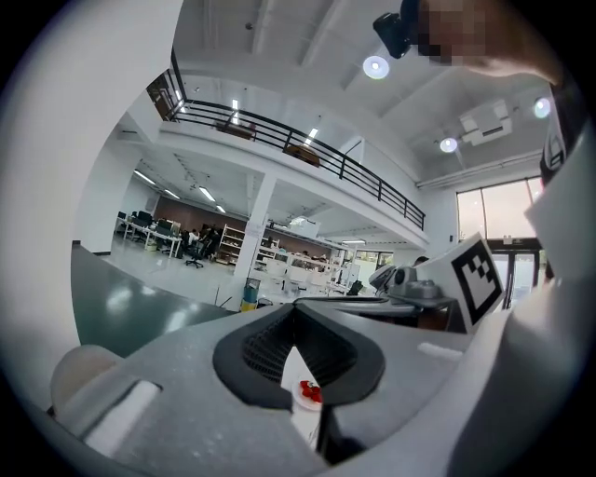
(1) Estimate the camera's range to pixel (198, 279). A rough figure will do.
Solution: 3.5 meters
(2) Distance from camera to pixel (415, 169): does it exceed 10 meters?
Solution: no
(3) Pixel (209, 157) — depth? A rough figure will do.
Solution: 2.1 meters
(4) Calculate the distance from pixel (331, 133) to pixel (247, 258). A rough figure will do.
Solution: 5.8 meters
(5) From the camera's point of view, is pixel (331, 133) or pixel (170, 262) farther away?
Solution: pixel (331, 133)
